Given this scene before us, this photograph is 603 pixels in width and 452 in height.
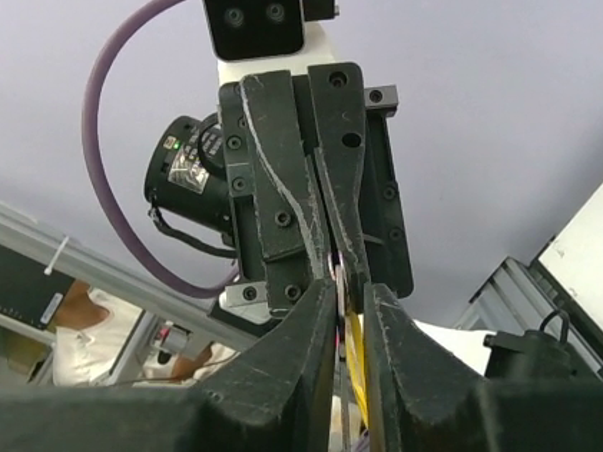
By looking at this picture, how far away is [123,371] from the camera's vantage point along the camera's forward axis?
939 millimetres

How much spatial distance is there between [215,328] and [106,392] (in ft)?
2.545

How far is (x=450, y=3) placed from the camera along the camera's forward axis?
0.649 m

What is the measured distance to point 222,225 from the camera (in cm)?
32.1

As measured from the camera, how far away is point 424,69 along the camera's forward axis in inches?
26.82

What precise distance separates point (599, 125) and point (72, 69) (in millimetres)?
663

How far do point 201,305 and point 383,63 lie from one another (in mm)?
402

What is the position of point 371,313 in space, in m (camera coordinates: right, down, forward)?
(0.015, 0.019, 0.121)

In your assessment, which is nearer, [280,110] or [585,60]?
[280,110]

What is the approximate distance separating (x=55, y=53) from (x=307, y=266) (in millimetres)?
549

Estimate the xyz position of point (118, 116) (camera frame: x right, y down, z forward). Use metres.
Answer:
(-0.213, -0.129, 0.685)

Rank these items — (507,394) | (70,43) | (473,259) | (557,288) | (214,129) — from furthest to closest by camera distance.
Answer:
(473,259), (557,288), (70,43), (214,129), (507,394)

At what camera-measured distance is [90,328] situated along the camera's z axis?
1268 millimetres

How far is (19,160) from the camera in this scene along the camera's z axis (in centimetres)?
69.9

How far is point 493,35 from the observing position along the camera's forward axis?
0.668 meters

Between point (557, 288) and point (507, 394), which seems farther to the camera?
point (557, 288)

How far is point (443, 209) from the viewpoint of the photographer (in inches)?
30.12
